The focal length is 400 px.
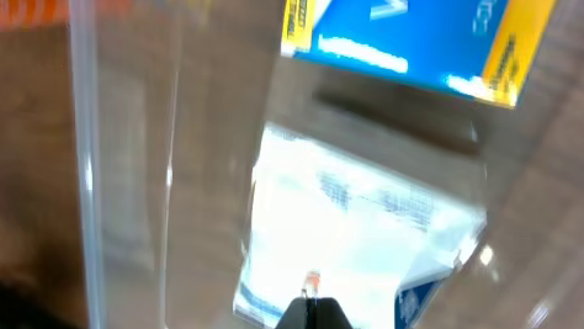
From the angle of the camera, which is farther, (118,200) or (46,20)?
(118,200)

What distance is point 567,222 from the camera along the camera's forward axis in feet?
0.526

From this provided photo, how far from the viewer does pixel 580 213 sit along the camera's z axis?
157 mm

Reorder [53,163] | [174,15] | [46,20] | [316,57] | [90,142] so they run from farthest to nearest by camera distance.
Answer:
[53,163] → [90,142] → [174,15] → [46,20] → [316,57]

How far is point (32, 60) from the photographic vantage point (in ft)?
0.772

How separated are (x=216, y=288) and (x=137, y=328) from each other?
102 mm

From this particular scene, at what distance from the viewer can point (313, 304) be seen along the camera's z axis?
0.090 metres

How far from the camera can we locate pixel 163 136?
0.730 feet

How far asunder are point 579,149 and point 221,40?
0.514 feet

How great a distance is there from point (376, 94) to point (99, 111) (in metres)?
0.159

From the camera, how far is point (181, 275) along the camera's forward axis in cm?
26.6

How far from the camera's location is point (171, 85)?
8.14 inches

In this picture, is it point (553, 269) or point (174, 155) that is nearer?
point (553, 269)

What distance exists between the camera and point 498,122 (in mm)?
155

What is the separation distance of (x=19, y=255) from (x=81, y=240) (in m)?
0.085

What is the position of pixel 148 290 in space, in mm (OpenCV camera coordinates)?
(-102, 90, 287)

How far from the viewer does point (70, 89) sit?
0.234 metres

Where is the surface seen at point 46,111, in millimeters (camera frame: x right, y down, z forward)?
(-149, -32, 249)

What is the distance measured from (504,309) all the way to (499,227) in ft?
0.155

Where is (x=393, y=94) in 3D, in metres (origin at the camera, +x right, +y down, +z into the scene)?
(0.043, -0.029, 0.166)

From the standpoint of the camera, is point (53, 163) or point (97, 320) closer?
point (53, 163)

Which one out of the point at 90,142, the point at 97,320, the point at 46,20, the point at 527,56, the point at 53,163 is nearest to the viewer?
the point at 527,56

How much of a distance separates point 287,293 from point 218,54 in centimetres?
11.8
